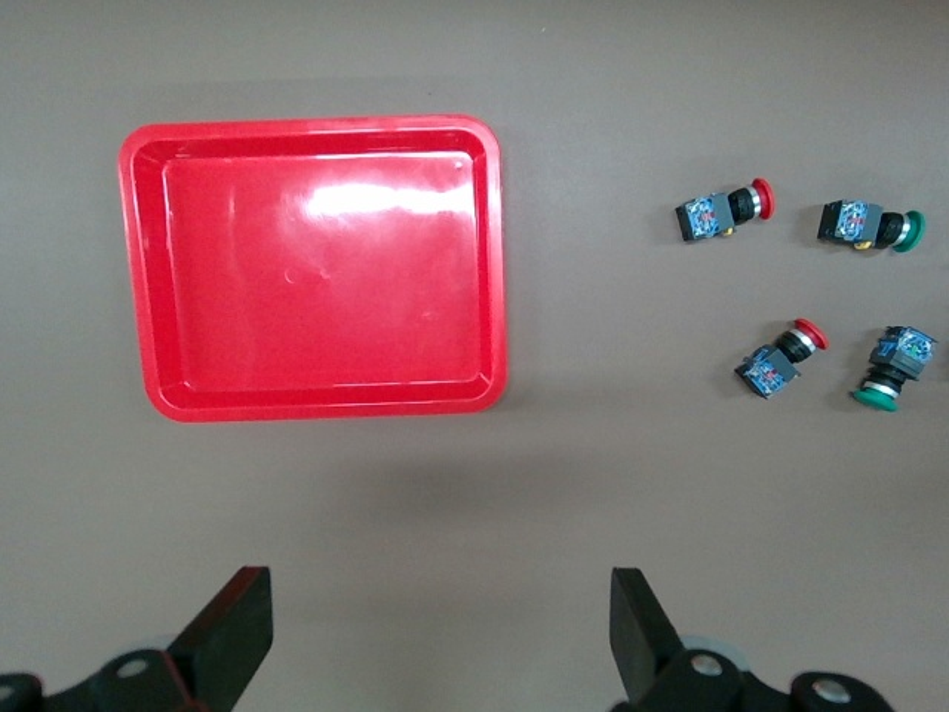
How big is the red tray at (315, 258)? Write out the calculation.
Real size ~ 33.0 cm
Edge pixels: (133, 274), (502, 262)
Apparent size = sqrt((502 - 133)**2 + (274 - 262)**2) = 369 px
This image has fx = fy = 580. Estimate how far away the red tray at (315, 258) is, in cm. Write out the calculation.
Distance = focal length * real size / apparent size = 580 * 33.0 / 369 = 51.9 cm
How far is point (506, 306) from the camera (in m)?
0.545
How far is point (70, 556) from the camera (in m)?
0.575
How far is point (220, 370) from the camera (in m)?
0.549
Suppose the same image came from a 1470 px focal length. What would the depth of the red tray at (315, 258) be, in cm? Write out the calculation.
Distance = focal length * real size / apparent size = 1470 * 33.0 / 369 = 131.5 cm
